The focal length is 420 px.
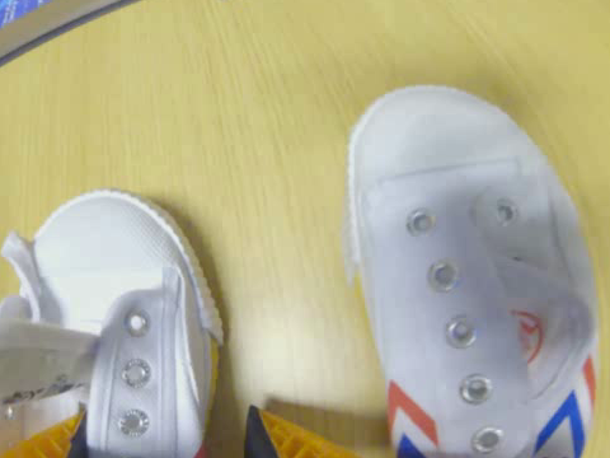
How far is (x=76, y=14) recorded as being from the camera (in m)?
0.236

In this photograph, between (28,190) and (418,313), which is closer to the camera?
(418,313)

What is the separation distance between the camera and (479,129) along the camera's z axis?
0.442ft

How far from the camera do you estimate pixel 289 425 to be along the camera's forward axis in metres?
0.131

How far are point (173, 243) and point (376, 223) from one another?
7.8 centimetres

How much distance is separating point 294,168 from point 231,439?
5.67 inches

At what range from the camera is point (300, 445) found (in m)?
0.117

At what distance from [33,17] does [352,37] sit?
0.726 ft

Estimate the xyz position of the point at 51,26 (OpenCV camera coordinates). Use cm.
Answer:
(-17.1, -18.4, 23.6)

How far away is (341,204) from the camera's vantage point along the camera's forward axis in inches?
7.31

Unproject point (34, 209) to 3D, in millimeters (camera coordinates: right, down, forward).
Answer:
(-154, -16, 205)

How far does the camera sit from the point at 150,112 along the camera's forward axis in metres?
0.211

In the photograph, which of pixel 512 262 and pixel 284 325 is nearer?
pixel 512 262

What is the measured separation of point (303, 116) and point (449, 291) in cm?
12.3

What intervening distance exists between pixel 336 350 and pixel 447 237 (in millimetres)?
78

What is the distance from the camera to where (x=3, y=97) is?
0.770 feet

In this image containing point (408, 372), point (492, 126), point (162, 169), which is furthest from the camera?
point (162, 169)

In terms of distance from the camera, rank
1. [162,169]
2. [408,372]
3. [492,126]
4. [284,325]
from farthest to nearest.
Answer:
[162,169] → [284,325] → [492,126] → [408,372]

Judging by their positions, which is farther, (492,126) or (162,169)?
(162,169)

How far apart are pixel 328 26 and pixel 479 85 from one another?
90 millimetres

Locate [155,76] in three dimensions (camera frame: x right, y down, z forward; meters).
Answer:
(-0.080, -0.103, 0.217)

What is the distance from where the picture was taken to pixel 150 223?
0.156 metres

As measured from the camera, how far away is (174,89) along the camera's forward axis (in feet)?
0.696
